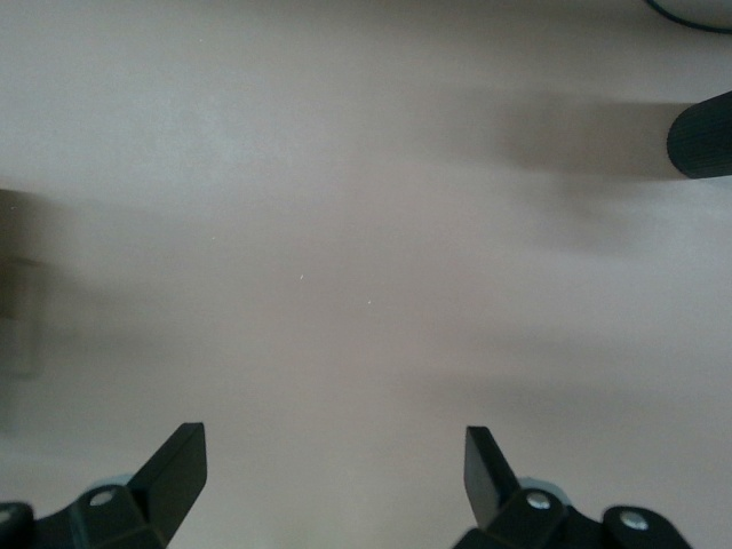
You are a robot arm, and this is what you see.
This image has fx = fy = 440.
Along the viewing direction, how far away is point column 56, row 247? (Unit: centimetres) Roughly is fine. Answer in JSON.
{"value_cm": 61}
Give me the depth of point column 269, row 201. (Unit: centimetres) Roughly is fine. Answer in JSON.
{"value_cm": 59}
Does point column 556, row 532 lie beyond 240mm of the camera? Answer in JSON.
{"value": false}
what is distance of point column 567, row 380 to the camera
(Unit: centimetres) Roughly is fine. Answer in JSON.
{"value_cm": 62}
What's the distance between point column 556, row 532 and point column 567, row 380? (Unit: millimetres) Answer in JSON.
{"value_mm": 578}
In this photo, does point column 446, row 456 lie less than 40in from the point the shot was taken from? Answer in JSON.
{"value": true}
